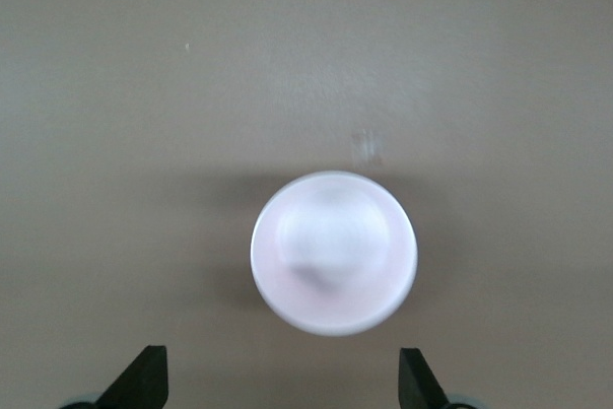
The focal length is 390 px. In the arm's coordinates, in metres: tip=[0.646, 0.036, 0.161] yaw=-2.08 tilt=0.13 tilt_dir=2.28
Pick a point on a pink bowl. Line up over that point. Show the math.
Pink bowl: at (333, 253)
Going straight down, the gripper lands at: (306, 240)
Error right in the picture ≈ 0.023 m
Error up in the picture ≈ -0.012 m
Picture right, in the arm's axes = (cos(yaw), sin(yaw)) = (cos(-2.08), sin(-2.08)) = (-0.487, -0.873)
Picture up, in the arm's axes = (-sin(yaw), cos(yaw)) = (0.873, -0.487)
Move = error right × picture right + error up × picture up = 0.023 × (-0.487, -0.873) + (-0.012) × (0.873, -0.487) = (-0.022, -0.014) m
Goal = tip + move = (0.646, 0.036) + (-0.022, -0.014) = (0.624, 0.022) m
Distance to move = √((-0.022)² + (-0.014)²) = 0.026 m
Lined up before moving (within 0.02 m)? 0.026 ≥ 0.02, so no
